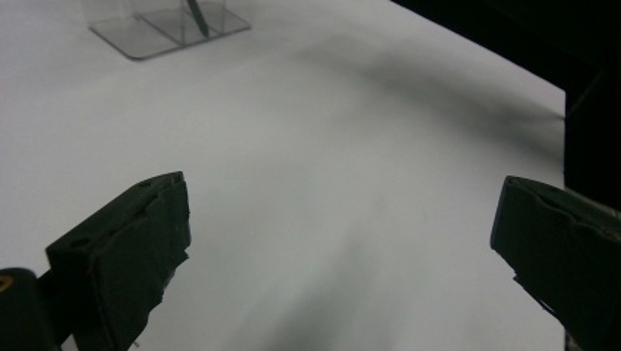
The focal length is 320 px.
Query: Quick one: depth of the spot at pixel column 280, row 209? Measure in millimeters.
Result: 178 mm
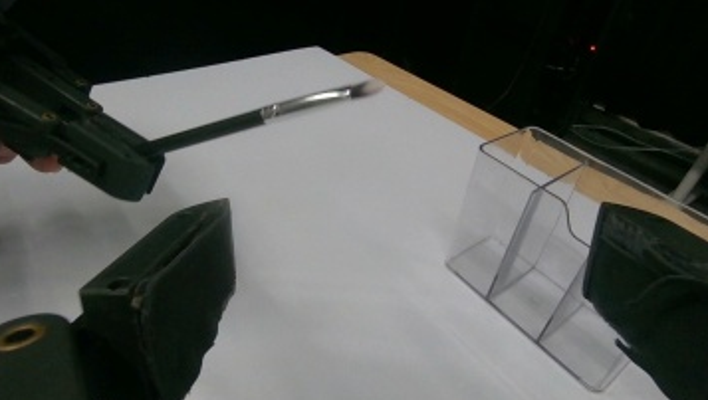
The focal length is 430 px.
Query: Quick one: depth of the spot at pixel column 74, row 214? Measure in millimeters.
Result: 327 mm
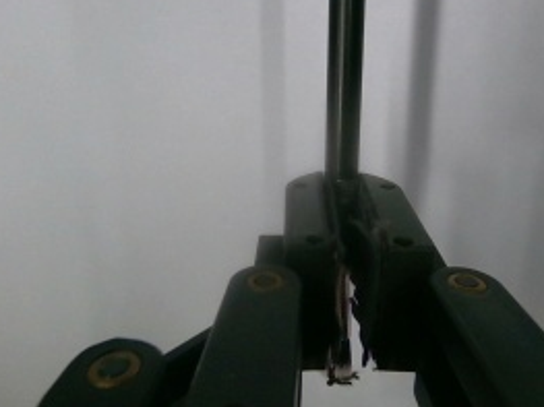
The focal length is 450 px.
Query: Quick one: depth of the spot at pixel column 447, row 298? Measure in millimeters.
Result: 66 mm
